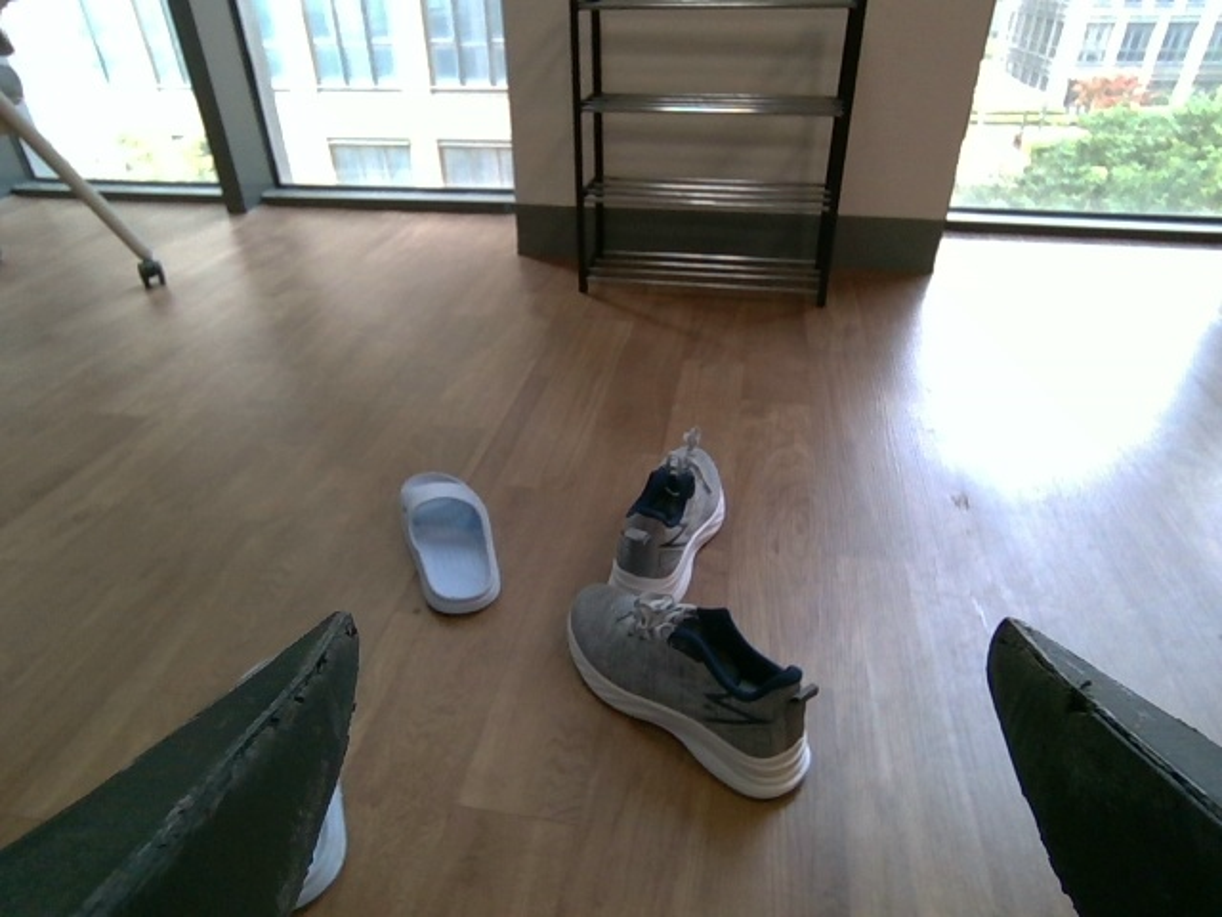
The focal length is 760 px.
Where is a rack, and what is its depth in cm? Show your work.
Position in the image: (604, 191)
Edge pixels: (575, 152), (844, 152)
Span in pixels = 844 − 575 = 269 px
Physical span ≈ 54.3 cm
Distance from the camera = focal length × physical span ÷ span in pixels = 760 × 54.3 ÷ 269 = 153.4 cm
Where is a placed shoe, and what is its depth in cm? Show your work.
Position in the image: (673, 663)
Edge pixels: (577, 596), (808, 752)
Span in pixels = √((808 − 577)² + (752 − 596)²) = 279 px
Physical span ≈ 24.4 cm
Distance from the camera = focal length × physical span ÷ span in pixels = 760 × 24.4 ÷ 279 = 66.5 cm
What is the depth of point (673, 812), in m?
0.61
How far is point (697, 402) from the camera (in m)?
1.17
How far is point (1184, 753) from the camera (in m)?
0.07
